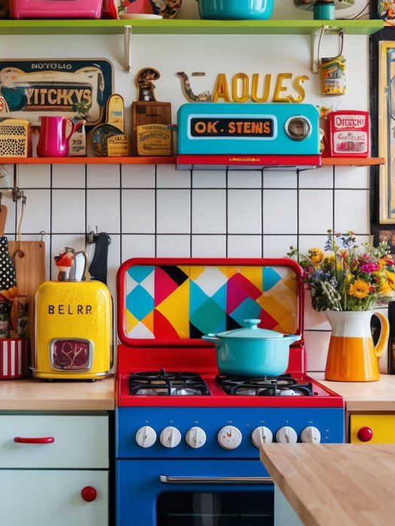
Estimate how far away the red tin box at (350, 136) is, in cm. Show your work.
Edge pixels: (347, 110), (347, 157)
Actual size ≈ 15.7 cm
Size in pixels = 157 - 110 = 47 px
Focal length ≈ 870 px
Depth = focal length · actual size / size in pixels = 870 · 15.7 / 47 = 290.6 cm
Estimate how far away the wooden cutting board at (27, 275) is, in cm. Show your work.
Edge pixels: (26, 240), (31, 302)
Actual size ≈ 21.1 cm
Size in pixels = √((31 - 26)² + (302 - 240)²) = 62 px
Depth = focal length · actual size / size in pixels = 870 · 21.1 / 62 = 296.1 cm
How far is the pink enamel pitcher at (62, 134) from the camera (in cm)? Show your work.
Edge pixels: (40, 122), (85, 122)
Actual size ≈ 14.6 cm
Size in pixels = 85 - 40 = 45 px
Depth = focal length · actual size / size in pixels = 870 · 14.6 / 45 = 282.3 cm
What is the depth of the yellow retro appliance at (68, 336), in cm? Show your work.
Edge pixels: (72, 281), (72, 380)
Actual size ≈ 30.4 cm
Size in pixels = 380 - 281 = 99 px
Depth = focal length · actual size / size in pixels = 870 · 30.4 / 99 = 267.2 cm
